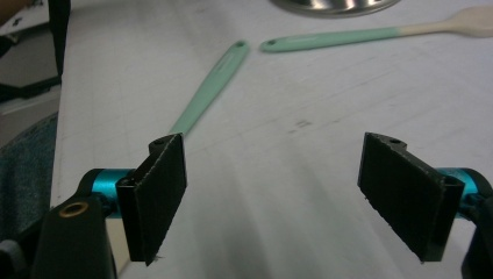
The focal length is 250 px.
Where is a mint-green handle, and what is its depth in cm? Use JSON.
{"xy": [304, 42], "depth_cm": 20.4}
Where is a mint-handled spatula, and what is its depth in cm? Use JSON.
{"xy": [471, 22], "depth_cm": 19.2}
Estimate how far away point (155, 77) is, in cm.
21.3
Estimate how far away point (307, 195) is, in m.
0.134
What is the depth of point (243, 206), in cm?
13.6
